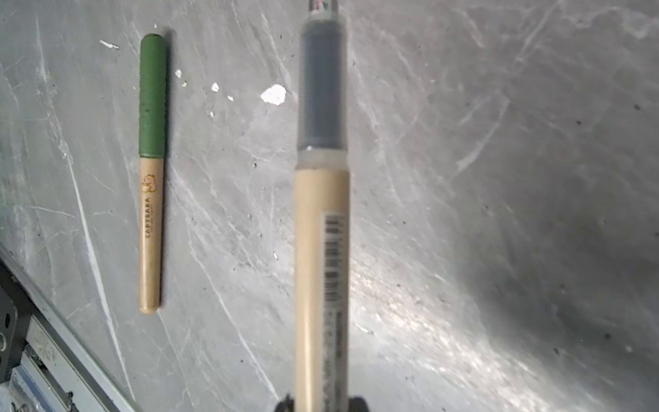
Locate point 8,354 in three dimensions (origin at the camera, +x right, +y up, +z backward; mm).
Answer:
(-234, -101, -289)

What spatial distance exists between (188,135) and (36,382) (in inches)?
8.91

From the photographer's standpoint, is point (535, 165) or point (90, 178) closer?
point (535, 165)

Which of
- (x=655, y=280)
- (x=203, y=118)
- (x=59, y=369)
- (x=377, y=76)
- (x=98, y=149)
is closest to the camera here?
(x=655, y=280)

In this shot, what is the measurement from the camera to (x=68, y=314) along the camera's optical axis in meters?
0.27

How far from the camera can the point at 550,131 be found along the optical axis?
0.425ft

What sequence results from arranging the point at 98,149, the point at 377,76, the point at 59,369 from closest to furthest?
the point at 377,76 → the point at 98,149 → the point at 59,369

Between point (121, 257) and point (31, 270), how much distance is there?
0.11 metres

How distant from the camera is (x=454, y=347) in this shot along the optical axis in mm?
149

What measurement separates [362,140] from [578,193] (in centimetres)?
7.5

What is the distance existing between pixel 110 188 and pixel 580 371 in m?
0.24

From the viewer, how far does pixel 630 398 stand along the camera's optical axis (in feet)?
0.41

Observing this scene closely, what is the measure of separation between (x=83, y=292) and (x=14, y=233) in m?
0.09

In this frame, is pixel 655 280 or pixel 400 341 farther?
pixel 400 341

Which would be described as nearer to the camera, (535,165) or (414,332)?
(535,165)

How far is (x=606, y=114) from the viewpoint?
0.12 meters

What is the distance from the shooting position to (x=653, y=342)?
0.399 ft

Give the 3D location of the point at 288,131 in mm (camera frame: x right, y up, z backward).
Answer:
(-18, 31, -175)

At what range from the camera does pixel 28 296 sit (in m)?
0.29

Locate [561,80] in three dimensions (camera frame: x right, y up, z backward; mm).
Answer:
(72, 37, -127)

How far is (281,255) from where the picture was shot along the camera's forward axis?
7.14 inches

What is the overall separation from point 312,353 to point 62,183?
0.843ft

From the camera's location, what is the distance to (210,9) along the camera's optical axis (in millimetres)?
192
